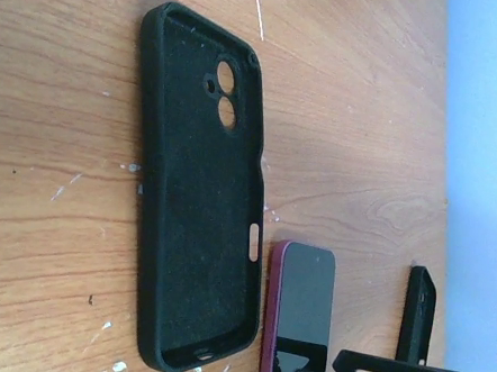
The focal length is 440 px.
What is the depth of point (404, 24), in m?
0.455
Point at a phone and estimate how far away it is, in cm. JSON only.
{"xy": [297, 325], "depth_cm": 26.4}
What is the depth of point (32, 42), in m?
0.141
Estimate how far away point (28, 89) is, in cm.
14.0
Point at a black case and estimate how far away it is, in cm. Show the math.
Location: (199, 280)
Endpoints: (199, 364), (202, 17)
Apparent span = sqrt((202 - 199)^2 + (364 - 17)^2) = 347 px
Actual span: about 15.2 cm
Distance from the camera = focal length * actual span / apparent span = 440 * 15.2 / 347 = 19.3 cm
